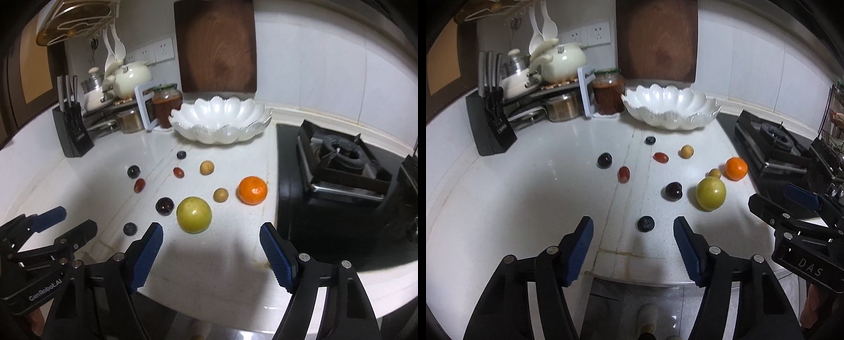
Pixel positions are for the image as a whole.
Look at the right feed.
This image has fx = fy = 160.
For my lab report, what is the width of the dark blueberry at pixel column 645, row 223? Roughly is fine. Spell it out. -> One inch.
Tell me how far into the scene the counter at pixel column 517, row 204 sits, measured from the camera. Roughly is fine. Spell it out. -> Nine inches.
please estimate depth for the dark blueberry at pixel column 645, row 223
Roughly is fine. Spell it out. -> Eight inches.
